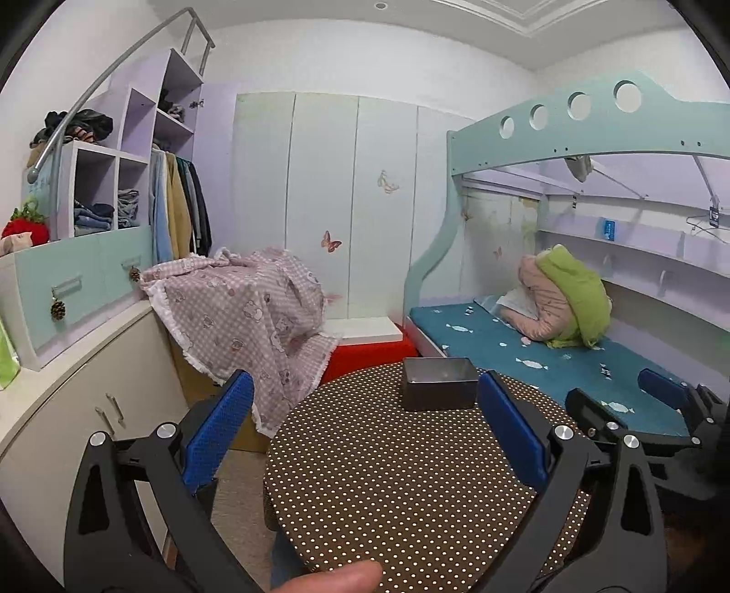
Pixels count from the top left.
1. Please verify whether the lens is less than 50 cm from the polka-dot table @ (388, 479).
yes
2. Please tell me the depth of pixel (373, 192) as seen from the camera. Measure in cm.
165.6
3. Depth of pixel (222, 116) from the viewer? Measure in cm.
125.5
